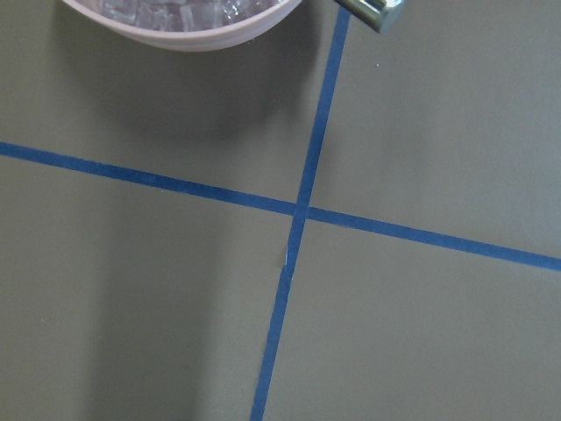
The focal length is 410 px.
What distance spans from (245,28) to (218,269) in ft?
0.58

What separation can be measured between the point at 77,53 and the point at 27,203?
0.400 feet

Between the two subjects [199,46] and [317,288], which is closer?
[199,46]

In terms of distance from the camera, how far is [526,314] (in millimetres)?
328

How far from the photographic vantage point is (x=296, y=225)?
0.32 m

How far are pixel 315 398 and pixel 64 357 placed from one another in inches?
7.85

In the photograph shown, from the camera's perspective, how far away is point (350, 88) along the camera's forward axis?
12.57 inches

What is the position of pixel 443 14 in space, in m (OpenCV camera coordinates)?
(0.128, -0.155, 0.321)

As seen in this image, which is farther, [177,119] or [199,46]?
[177,119]

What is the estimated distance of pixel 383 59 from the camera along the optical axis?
1.049ft

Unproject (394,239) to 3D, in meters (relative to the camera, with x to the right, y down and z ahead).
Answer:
(0.089, 0.024, 0.322)

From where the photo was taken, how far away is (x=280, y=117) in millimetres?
318

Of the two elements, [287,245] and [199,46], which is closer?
[199,46]

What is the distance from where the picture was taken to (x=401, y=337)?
32.4 centimetres

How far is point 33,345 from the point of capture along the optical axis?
0.32 metres

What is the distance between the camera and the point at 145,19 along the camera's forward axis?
26.4 centimetres

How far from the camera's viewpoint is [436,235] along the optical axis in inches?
12.73

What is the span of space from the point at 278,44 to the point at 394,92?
9.9 cm

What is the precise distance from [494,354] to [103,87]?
375 millimetres

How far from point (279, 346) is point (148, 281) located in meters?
0.11

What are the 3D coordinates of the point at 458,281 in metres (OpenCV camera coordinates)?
(0.141, 0.058, 0.325)
